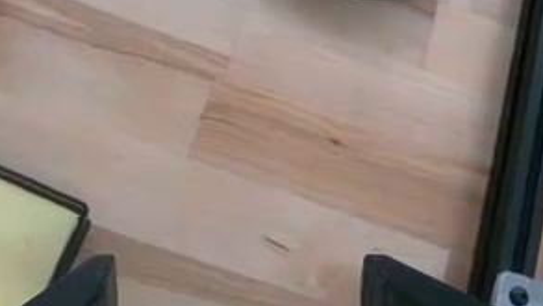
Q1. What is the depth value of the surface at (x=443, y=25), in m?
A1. Approximately 0.344m.

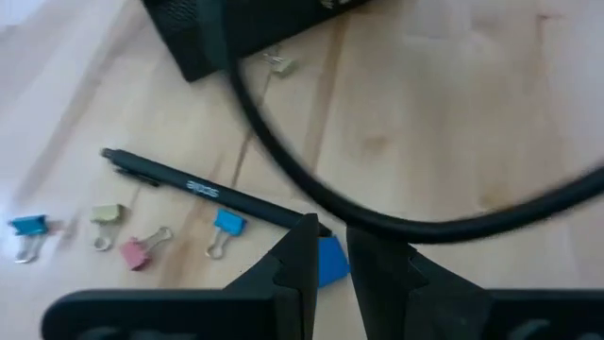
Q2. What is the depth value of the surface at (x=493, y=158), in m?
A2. Approximately 0.170m.

